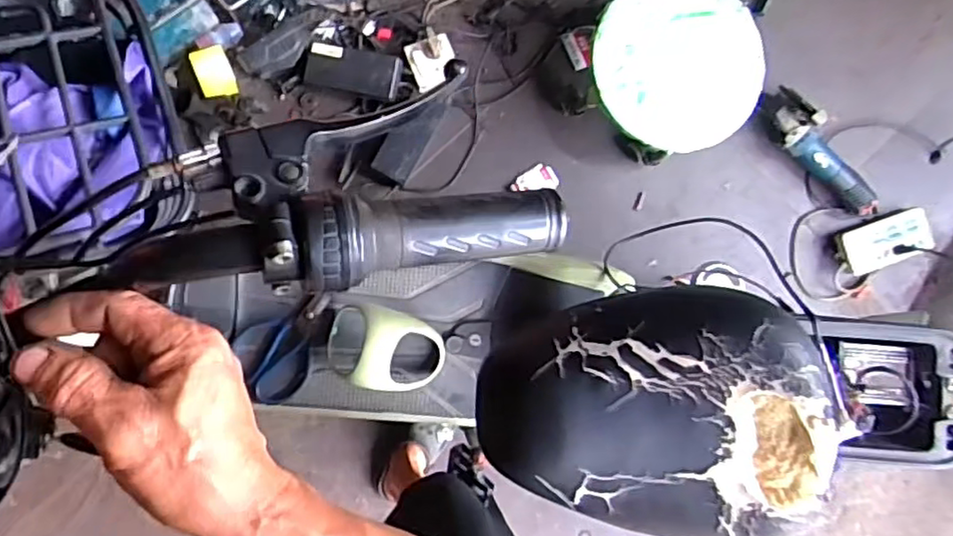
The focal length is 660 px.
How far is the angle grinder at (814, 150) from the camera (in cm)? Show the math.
Edge pixels: (777, 88), (869, 216)
Real span ≈ 30.7 cm
Span in pixels = √((869 − 777)² + (216 − 88)²) = 158 px
Depth = focal length × real span / span in pixels = 660 × 30.7 / 158 = 128.2 cm
